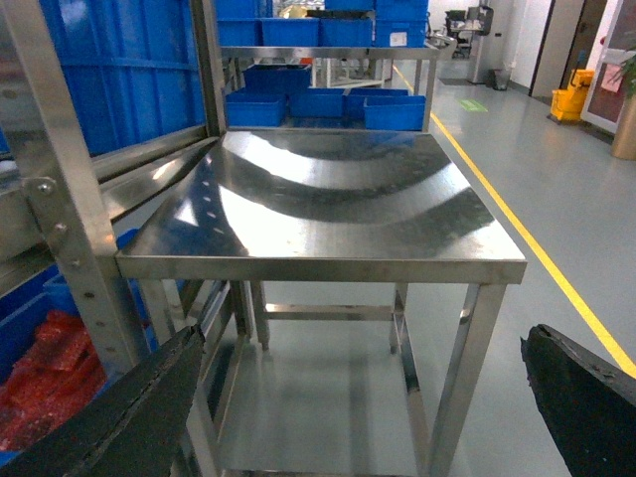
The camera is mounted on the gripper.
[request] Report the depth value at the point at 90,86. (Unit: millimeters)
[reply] The camera is 714 millimetres from the point at 90,86.
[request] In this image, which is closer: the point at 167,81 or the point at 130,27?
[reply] the point at 130,27
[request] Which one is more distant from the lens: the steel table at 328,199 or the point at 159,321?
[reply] The steel table at 328,199 sits farther back.
